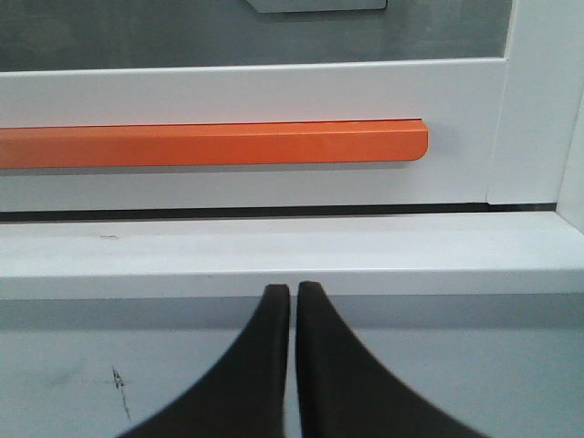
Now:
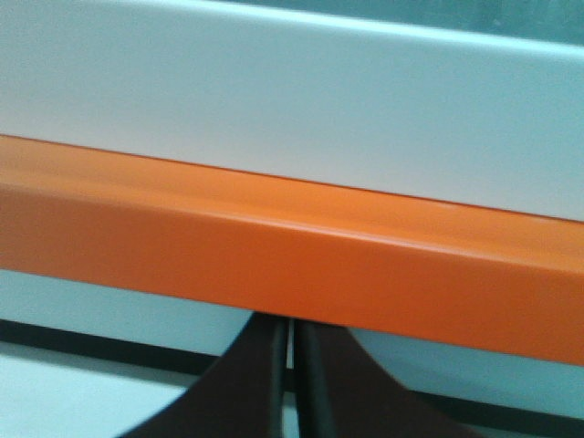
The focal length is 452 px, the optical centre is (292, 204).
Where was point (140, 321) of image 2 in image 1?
[169, 195]
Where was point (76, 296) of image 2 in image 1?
[139, 189]
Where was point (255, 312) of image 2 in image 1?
on the gripper
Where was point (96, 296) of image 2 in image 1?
[148, 188]
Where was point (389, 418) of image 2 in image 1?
on the gripper
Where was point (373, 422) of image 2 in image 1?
on the gripper
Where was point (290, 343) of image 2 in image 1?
on the gripper
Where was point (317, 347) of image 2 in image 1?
on the gripper
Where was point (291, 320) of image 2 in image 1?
on the gripper
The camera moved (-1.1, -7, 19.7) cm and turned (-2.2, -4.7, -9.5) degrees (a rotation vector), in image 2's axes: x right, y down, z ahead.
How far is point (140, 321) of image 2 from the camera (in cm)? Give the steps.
In image 1: (169, 195)
Lens distortion: small
Corrected for the turn = (169, 195) rotated by (2.2, 4.7, 9.5) degrees = (212, 161)
Shift in y = 161 − 321 = -160 px
Pixels from centre = 161 − 204 = -43 px
Depth = (focal length × move down − pixels from centre × move ahead) / shift = (452 × (-7) − (-43) × 19.7) / (-160) = (-3164 − (-847.1)) / (-160) = -2316.9 / (-160) = 14.5 cm
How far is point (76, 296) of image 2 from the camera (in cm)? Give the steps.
In image 1: (139, 189)
Lens distortion: small
Corrected for the turn = (139, 189) rotated by (2.2, 4.7, 9.5) degrees = (185, 151)
Shift in y = 151 − 296 = -145 px
Pixels from centre = 151 − 204 = -53 px
Depth = (focal length × move down − pixels from centre × move ahead) / shift = (452 × (-7) − (-53) × 19.7) / (-145) = (-3164 − (-1044.1)) / (-145) = -2119.9 / (-145) = 14.6 cm
